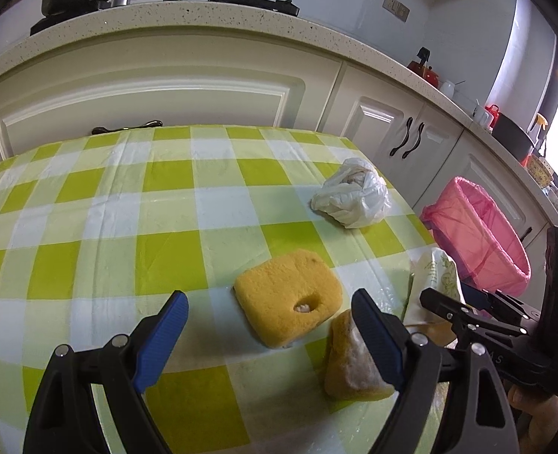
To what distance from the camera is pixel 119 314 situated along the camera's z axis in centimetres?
12.6

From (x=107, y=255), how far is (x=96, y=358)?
4.78 inches

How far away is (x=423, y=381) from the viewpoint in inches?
1.92

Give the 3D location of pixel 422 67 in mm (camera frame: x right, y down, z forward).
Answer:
(608, -668, 655)

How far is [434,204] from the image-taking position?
0.35 metres

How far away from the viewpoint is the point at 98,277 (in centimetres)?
13.7

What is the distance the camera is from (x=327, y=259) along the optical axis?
0.691ft

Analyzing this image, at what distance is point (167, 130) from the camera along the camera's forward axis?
0.30 metres

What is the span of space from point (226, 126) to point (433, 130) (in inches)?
24.55

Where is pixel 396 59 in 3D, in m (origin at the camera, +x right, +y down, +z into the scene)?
(0.631, -0.886, 0.866)

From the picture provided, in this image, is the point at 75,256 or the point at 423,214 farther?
the point at 423,214

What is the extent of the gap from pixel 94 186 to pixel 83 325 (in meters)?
0.16

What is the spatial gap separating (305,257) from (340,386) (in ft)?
0.31

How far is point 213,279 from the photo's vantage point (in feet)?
0.55

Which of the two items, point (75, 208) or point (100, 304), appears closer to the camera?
point (100, 304)

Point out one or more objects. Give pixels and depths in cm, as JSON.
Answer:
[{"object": "sponge block", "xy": [287, 297], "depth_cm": 14.1}]

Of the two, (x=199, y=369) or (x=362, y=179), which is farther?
(x=362, y=179)

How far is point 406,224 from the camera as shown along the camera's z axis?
0.961 feet
